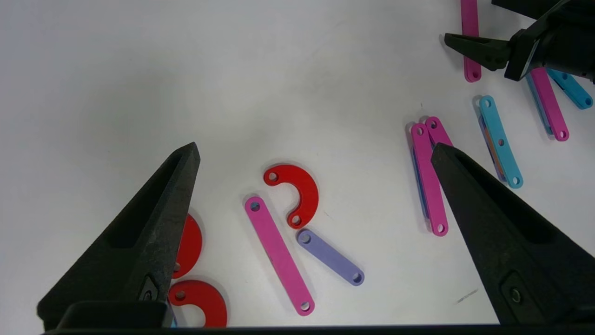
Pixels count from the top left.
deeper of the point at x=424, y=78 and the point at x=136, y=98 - The point at x=424, y=78
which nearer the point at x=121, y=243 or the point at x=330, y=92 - The point at x=121, y=243
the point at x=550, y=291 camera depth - 2.7 in
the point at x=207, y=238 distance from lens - 11.6 in
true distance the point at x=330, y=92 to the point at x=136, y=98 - 7.8 in
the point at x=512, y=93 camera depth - 15.0 in
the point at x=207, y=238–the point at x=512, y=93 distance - 16.2 in
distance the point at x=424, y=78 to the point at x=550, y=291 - 13.0 in
